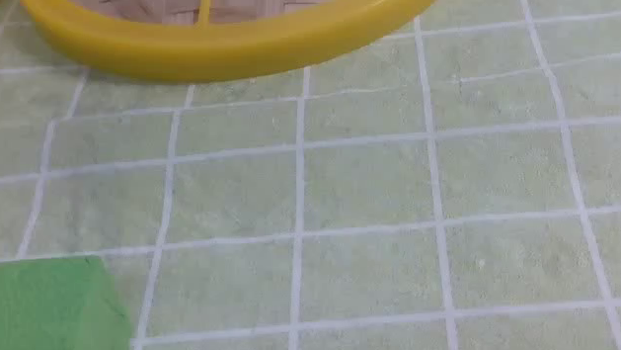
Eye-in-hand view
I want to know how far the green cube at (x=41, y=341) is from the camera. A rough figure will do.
About 0.24m

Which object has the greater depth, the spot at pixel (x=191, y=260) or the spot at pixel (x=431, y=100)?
The spot at pixel (x=431, y=100)

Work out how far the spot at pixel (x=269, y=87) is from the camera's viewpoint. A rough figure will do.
About 0.37m

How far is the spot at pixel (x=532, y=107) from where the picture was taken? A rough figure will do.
About 0.34m

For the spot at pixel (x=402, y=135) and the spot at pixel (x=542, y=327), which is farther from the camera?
The spot at pixel (x=402, y=135)

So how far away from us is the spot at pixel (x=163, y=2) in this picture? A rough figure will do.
About 0.39m

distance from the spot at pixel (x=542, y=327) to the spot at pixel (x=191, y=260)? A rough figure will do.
About 0.12m

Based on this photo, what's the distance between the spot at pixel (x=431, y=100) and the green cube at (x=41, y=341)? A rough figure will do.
About 0.18m

